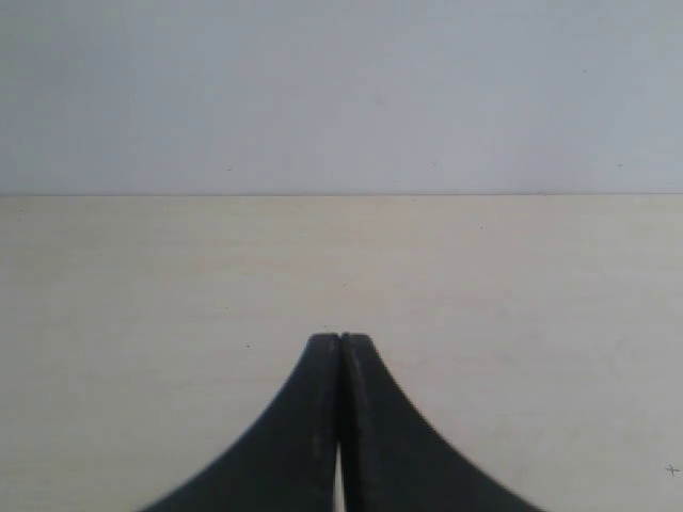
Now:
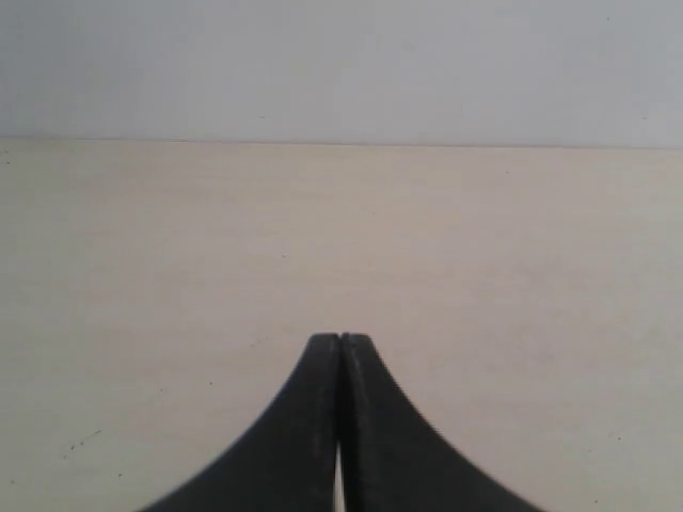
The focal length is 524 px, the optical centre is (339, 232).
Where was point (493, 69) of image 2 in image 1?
[467, 121]
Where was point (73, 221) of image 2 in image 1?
[21, 309]
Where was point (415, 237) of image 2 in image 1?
[388, 316]
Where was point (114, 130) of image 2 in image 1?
[69, 187]
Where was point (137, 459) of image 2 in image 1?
out of view
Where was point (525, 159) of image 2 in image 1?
[500, 210]
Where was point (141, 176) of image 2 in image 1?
[97, 245]
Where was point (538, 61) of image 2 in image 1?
[513, 113]
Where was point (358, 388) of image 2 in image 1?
on the gripper
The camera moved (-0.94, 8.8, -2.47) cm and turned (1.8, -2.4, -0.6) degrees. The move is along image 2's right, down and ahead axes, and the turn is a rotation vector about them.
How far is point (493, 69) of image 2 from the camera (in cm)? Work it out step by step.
Same point in image 1: (467, 121)
Lens distortion: small
With the camera's turn undone = (467, 121) rotated by (-1.8, 2.4, 0.6) degrees = (491, 138)
Disparity in y = 138 - 69 = 69 px
Pixels from centre = 138 - 232 = -94 px
Depth = (focal length * move down - pixels from centre * move ahead) / disparity = (524 * 8.8 - (-94) * (-2.47)) / 69 = (4611.2 - 232.18) / 69 = 4379.02 / 69 = 63.5 cm
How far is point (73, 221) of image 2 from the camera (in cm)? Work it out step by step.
Same point in image 1: (21, 309)
Lens distortion: small
With the camera's turn undone = (21, 309) rotated by (-1.8, 2.4, 0.6) degrees = (48, 321)
Disparity in y = 321 - 221 = 100 px
Pixels from centre = 321 - 232 = 89 px
Depth = (focal length * move down - pixels from centre * move ahead) / disparity = (524 * 8.8 - 89 * (-2.47)) / 100 = (4611.2 - (-219.83)) / 100 = 4831.03 / 100 = 48.3 cm
